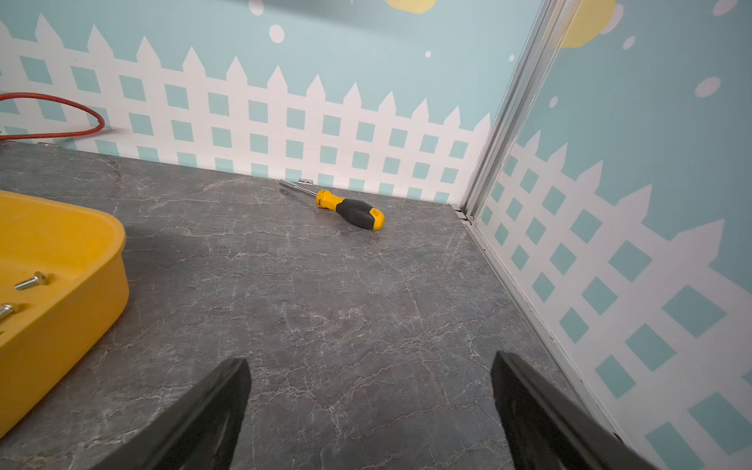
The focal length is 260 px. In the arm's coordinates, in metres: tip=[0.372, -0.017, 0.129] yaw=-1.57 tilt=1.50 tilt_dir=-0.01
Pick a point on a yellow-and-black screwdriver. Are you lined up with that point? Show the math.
Yellow-and-black screwdriver: at (356, 211)
Going straight down, the gripper lands: below the image
Offset right in the image ≈ -0.008 m
Offset up in the image ≈ 0.284 m
Image right, in the arm's axes = (cos(yaw), sin(yaw)) = (cos(-1.57), sin(-1.57)) = (0.001, -1.000)
Image up, in the arm's axes = (-sin(yaw), cos(yaw)) = (1.000, 0.001)
Move = offset right * image right + offset up * image up = -0.008 * (0.001, -1.000) + 0.284 * (1.000, 0.001) = (0.284, 0.008) m
New position = tip + move = (0.372, -0.017) + (0.284, 0.008) = (0.656, -0.009) m
Distance to move = sqrt(0.284^2 + 0.008^2) = 0.284 m
Lined up (within 0.02 m)? 0.284 >= 0.02, so no
